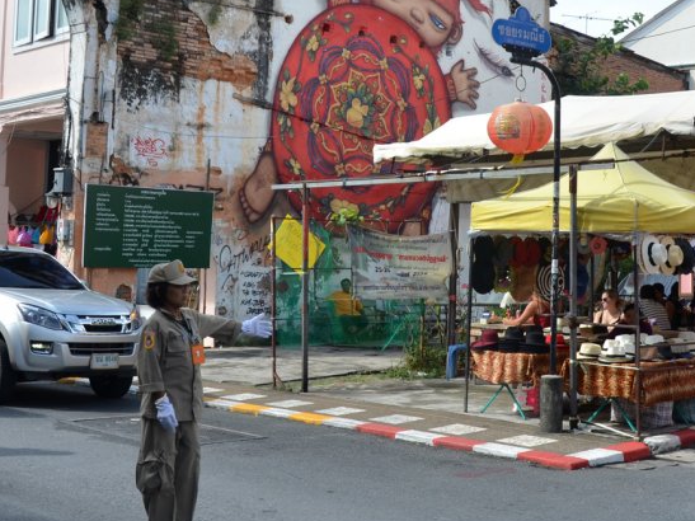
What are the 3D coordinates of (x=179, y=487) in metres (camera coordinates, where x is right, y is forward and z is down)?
(-0.97, 6.48, 1.31)

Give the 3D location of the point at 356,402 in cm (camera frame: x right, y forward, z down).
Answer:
(12, 1340, 172)

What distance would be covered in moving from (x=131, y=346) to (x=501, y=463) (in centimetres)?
510

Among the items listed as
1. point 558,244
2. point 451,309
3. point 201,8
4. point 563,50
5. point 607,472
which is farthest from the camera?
point 563,50

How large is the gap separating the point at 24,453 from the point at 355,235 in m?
9.56

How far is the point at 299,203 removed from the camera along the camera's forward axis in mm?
21429

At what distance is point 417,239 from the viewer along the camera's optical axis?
18.6 metres

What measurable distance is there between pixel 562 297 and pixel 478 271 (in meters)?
1.33

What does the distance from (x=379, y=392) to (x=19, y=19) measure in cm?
1134

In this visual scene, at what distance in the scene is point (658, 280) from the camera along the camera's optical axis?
12.7 metres

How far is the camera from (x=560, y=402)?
11133mm

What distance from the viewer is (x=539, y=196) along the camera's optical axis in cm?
1179

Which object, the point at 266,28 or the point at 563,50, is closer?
the point at 266,28

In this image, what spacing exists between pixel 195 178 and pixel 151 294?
1359cm

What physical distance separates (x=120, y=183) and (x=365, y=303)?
4769 millimetres

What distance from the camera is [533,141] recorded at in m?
12.1

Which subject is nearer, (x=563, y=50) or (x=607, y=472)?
(x=607, y=472)

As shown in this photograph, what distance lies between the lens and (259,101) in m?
20.8

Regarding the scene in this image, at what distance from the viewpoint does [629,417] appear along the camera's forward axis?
11.2 metres

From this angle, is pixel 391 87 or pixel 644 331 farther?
pixel 391 87

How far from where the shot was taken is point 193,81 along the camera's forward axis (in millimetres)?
19953

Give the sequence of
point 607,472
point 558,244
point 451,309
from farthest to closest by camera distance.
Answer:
point 451,309, point 558,244, point 607,472

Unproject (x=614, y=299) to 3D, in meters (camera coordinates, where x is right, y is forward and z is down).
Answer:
(2.97, 12.02, 0.43)
